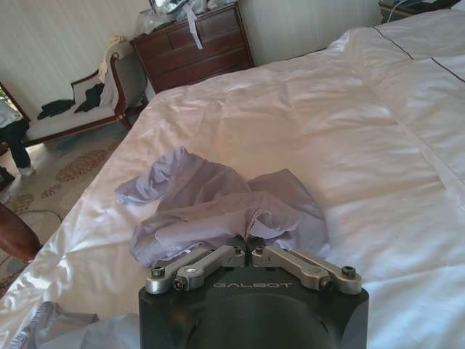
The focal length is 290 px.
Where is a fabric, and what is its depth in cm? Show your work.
Position in the image: (11, 134)
Opposite edges: (14, 122), (15, 164)
Apparent size = sqrt((15 - 14)**2 + (164 - 122)**2) = 42 px
True size ~ 47.8 cm
Depth = focal length * true size / apparent size = 290 * 47.8 / 42 = 330.0 cm
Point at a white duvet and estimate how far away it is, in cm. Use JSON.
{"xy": [362, 116], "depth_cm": 82.2}
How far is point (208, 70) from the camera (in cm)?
306.0
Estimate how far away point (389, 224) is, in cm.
50.8
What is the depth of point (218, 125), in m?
1.123
